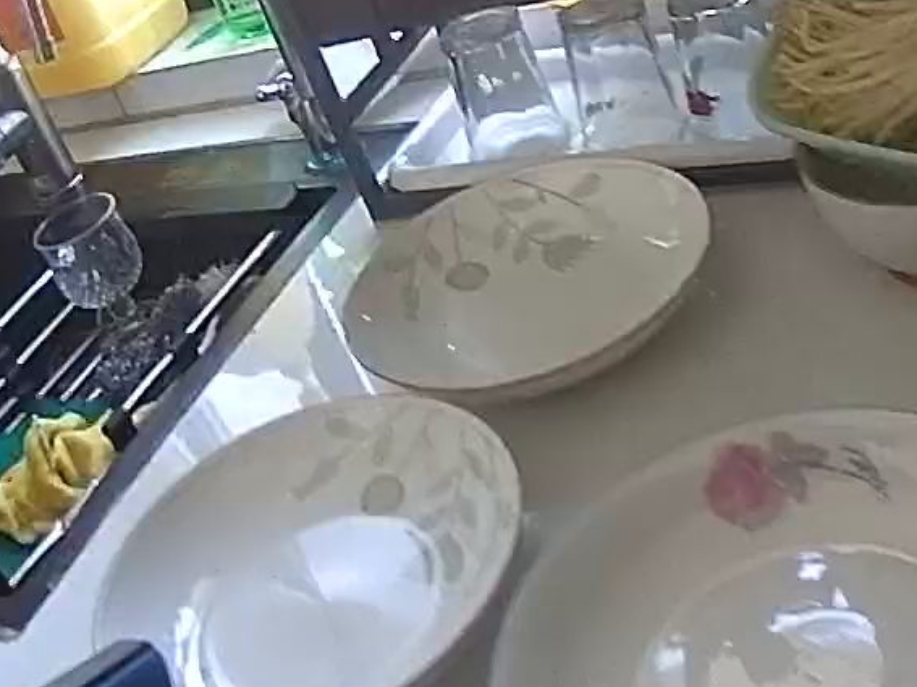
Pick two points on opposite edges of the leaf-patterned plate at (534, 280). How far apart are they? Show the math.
Actual size ≈ 18.1 cm
Edge pixels: (351, 345), (709, 220)
Size in the image = √((709 − 351)² + (345 − 220)²) = 379 px
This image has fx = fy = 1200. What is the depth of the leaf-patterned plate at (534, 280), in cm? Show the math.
Depth = focal length × actual size / size in the image = 1200 × 18.1 / 379 = 57.3 cm
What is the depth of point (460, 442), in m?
0.49
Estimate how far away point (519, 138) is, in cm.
72.2
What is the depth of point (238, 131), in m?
0.91
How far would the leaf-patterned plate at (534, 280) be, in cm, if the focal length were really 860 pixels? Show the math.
Depth = focal length × actual size / size in the image = 860 × 18.1 / 379 = 41.1 cm
